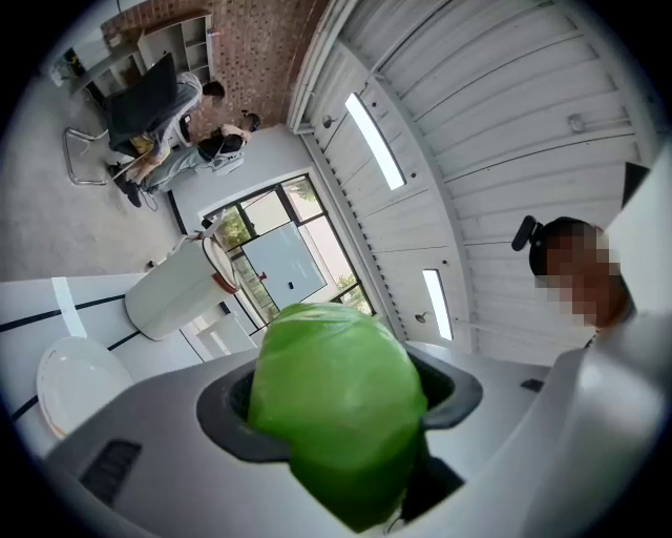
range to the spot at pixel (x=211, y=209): 7.1 ft.
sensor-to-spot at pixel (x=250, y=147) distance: 7.3 ft.
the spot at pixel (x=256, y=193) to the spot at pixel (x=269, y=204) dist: 1.0 ft.
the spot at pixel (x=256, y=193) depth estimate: 8.4 ft.
